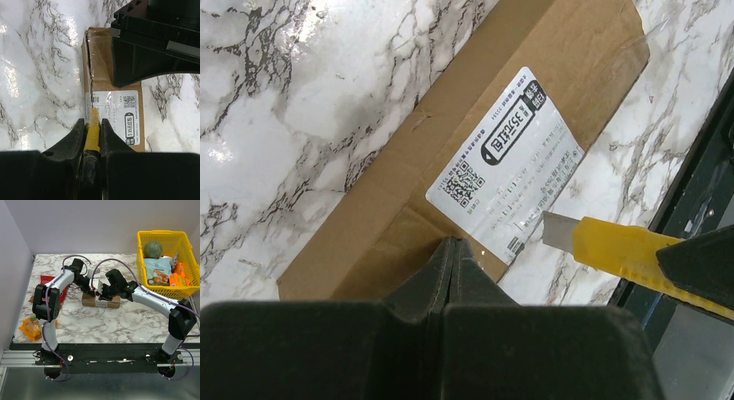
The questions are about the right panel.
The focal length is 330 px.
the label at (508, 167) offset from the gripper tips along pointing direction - 3.1 centimetres
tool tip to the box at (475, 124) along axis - 3.4 centimetres
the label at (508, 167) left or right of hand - right
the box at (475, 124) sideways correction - 0.9 centimetres to the right
